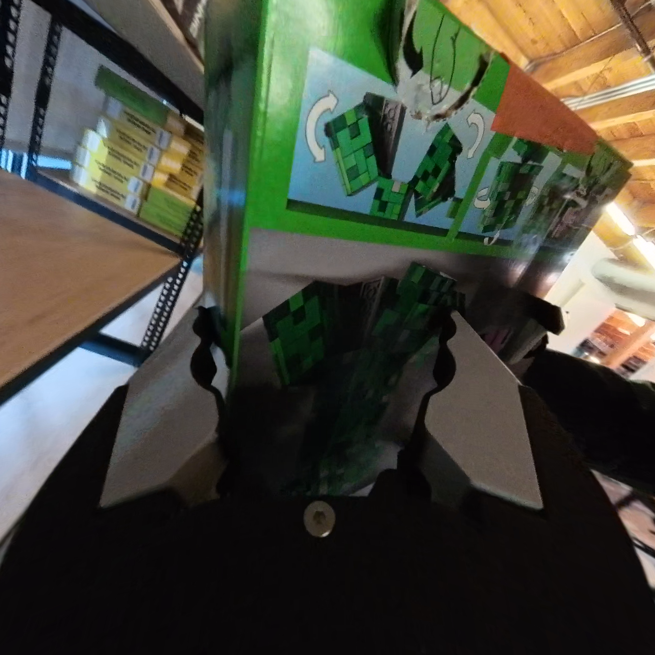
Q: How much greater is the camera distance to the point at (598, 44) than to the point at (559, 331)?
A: Roughly 209.2 cm.
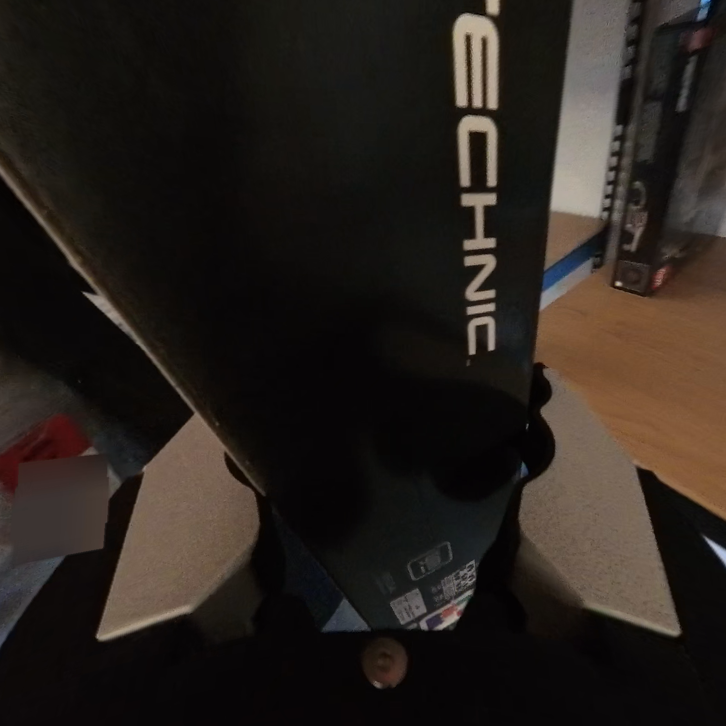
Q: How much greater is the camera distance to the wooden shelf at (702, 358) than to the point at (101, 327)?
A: Roughly 27.4 cm.
